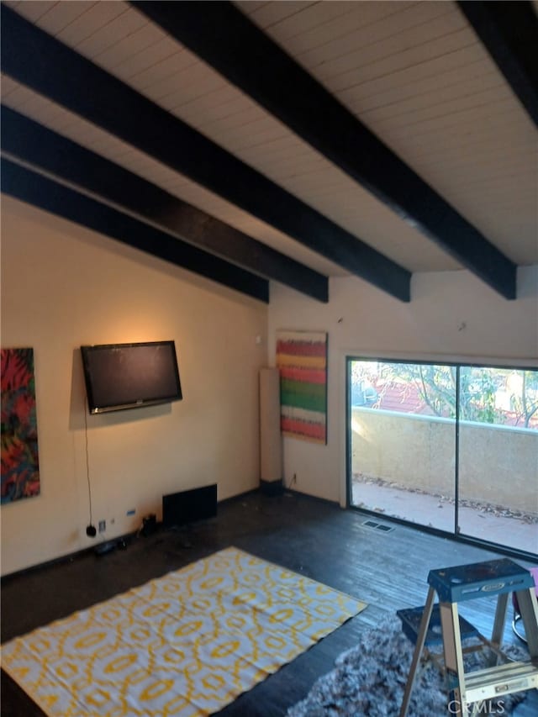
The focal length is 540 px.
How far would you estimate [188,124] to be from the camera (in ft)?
10.6

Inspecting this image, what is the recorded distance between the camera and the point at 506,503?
18.6 ft

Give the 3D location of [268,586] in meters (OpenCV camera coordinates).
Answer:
(0.00, 1.87, 4.42)

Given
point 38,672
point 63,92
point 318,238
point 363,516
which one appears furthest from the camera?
point 363,516

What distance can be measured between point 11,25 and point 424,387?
4647mm

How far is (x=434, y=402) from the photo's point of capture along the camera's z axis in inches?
225

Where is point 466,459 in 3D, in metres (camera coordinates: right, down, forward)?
(2.11, 1.07, 5.74)

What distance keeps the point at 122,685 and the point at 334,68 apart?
3.63 metres

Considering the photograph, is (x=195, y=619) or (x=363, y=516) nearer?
(x=195, y=619)

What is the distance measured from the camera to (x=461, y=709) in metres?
2.20

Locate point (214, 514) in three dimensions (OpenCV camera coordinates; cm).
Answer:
(-59, 171, 589)

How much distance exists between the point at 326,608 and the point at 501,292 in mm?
2936

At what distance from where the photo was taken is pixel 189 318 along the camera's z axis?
5.78 metres

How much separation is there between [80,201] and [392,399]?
3.77 m

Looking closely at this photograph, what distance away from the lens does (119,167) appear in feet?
12.9

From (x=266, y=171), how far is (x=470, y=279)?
2.35 meters

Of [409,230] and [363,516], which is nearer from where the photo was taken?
[409,230]

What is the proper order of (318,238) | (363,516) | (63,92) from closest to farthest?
(63,92) < (318,238) < (363,516)

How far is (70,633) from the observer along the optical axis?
3.82m

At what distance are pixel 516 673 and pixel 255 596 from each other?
7.65ft

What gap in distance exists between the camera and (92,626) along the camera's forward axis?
3.90 m

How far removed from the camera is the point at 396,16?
211cm

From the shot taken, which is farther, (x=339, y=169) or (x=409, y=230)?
(x=409, y=230)
